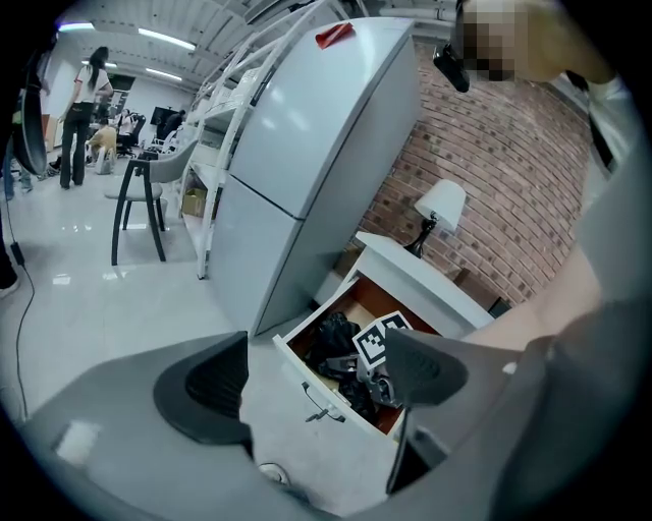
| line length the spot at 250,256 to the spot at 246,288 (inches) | 5.7 |
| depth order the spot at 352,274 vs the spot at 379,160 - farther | spot at 379,160 |
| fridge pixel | 305,153 |
